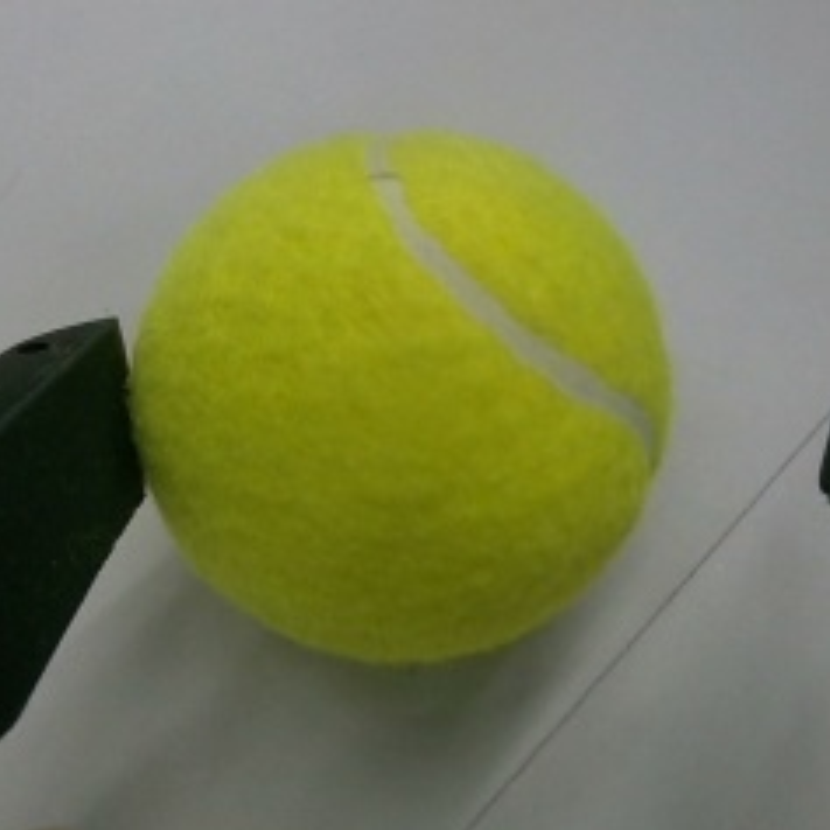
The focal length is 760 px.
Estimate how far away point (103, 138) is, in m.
0.154
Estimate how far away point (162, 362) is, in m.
0.082
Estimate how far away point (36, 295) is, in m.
0.136
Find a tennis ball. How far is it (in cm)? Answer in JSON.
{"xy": [400, 397], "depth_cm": 7.1}
